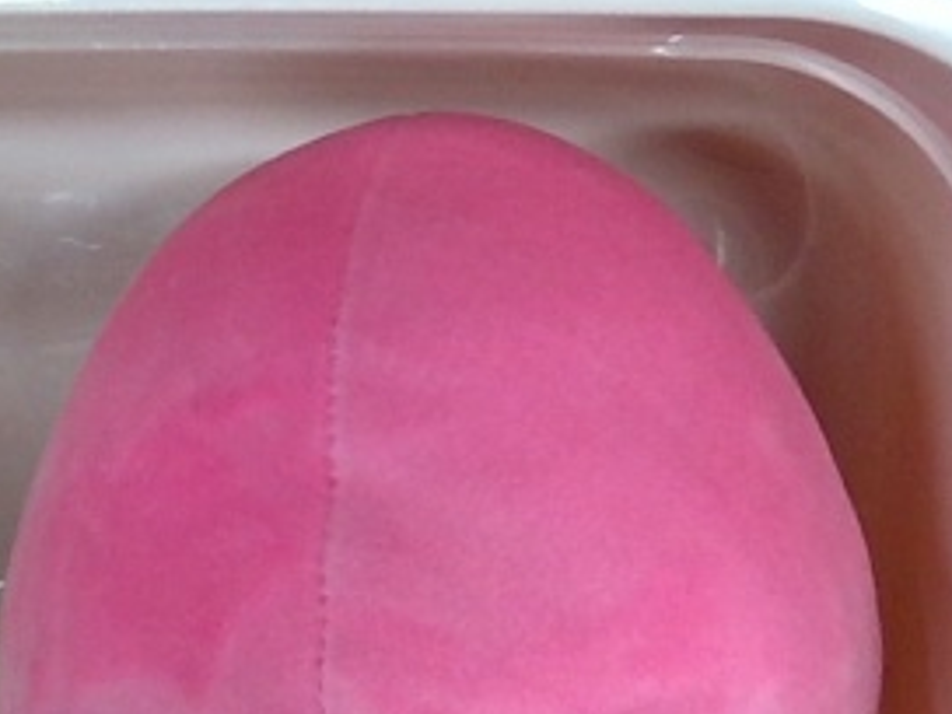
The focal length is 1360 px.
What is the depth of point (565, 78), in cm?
29.7
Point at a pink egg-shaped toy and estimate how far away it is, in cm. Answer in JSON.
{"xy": [439, 495], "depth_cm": 17.4}
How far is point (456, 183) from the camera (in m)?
0.196
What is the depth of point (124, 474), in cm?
19.1
